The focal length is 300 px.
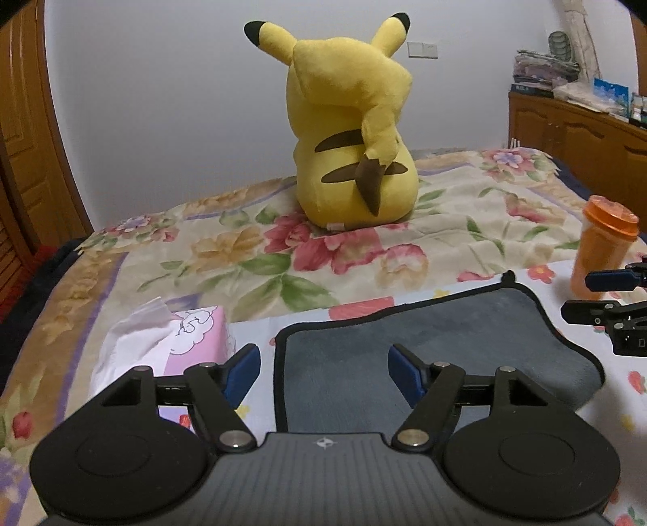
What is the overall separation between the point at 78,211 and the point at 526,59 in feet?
8.567

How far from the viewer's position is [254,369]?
124 millimetres

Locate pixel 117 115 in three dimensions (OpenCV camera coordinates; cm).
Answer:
(-104.5, -82.3, 105.7)

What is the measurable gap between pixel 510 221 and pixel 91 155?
5.938 feet

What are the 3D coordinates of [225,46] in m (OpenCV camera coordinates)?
(-0.460, -1.066, 1.009)

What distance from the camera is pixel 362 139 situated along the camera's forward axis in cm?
44.9

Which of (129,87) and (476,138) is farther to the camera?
(476,138)

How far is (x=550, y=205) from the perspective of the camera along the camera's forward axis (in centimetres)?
55.3

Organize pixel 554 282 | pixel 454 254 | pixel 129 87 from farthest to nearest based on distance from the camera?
pixel 129 87
pixel 454 254
pixel 554 282

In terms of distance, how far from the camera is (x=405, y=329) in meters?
0.295

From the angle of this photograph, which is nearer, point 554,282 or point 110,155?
point 554,282

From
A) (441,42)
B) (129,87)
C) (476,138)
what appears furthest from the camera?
(476,138)

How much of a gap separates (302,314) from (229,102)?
1.281m

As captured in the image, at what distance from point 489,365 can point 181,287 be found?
44.8 cm

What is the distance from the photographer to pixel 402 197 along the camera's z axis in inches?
19.67

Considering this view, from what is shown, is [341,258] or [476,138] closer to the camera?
[341,258]

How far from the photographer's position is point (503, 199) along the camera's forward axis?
57.8cm

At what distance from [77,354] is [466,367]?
48.7 centimetres

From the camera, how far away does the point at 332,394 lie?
239 millimetres

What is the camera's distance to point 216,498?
0.132 feet

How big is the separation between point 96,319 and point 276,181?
53.6cm

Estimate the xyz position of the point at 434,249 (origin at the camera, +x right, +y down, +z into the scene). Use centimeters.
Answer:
(17.0, -5.0, 45.4)

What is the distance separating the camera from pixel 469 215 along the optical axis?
0.527m
